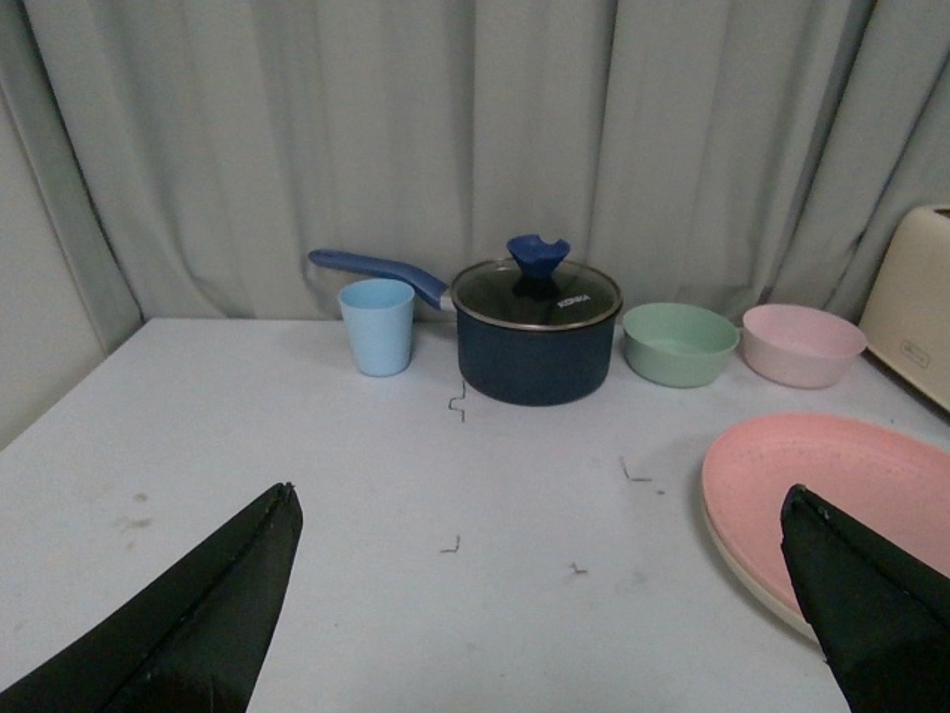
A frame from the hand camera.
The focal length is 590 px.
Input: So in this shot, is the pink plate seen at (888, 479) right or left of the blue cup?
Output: Right.
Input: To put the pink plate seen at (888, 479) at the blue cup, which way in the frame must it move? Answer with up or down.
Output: Up.
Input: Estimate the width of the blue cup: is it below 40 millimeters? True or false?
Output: False.
